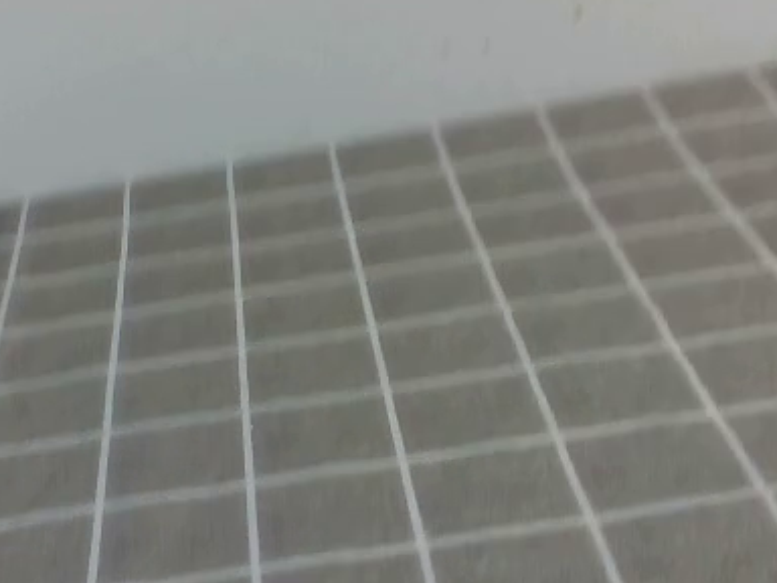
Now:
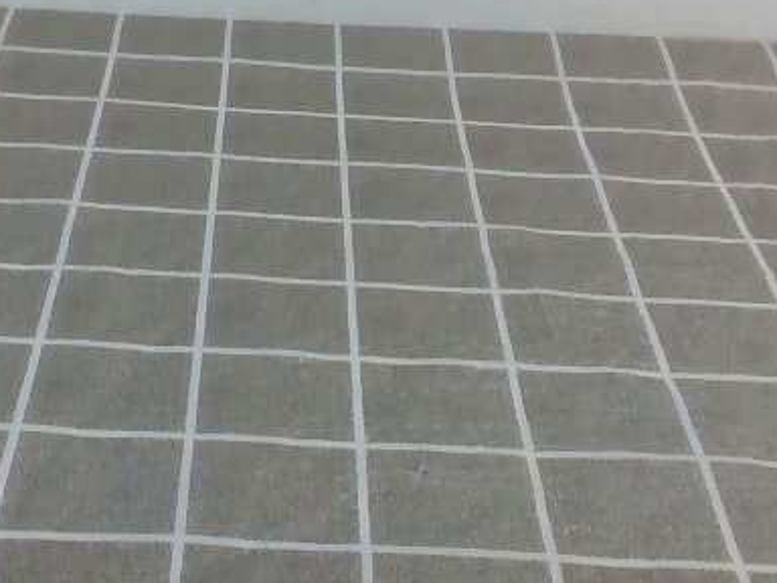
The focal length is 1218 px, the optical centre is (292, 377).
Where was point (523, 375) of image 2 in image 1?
[570, 444]
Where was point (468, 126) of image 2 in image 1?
[474, 211]
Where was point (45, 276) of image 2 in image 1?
[95, 445]
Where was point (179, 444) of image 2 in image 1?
[247, 579]
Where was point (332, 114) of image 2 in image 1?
[342, 230]
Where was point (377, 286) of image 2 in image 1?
[412, 386]
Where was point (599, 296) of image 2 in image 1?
[633, 349]
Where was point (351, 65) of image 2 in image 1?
[351, 178]
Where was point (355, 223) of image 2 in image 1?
[381, 330]
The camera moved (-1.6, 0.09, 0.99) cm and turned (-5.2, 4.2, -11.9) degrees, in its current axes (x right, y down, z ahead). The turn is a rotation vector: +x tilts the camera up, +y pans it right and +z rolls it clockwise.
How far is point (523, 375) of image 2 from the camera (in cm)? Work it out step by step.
Match in image 1: (570, 444)
Lens distortion: small
With the camera's turn undone = (570, 444) rotated by (5.2, -4.2, 11.9) degrees = (469, 380)
Disparity in x = 469 - 523 = -54 px
Pixels from centre = 469 - 292 = 177 px
Depth = (focal length * move right - pixels from centre * move ahead) / disparity = (1218 * (-1.6) - 177 * 0.99) / (-54) = (-1948.8 - 175.23) / (-54) = -2124.03 / (-54) = 39.3 cm
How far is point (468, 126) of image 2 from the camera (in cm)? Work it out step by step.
Match in image 1: (474, 211)
Lens distortion: small
With the camera's turn undone = (474, 211) rotated by (5.2, -4.2, 11.9) degrees = (428, 132)
Disparity in x = 428 - 468 = -40 px
Pixels from centre = 428 - 292 = 136 px
Depth = (focal length * move right - pixels from centre * move ahead) / disparity = (1218 * (-1.6) - 136 * 0.99) / (-40) = (-1948.8 - 134.64) / (-40) = -2083.44 / (-40) = 52.1 cm
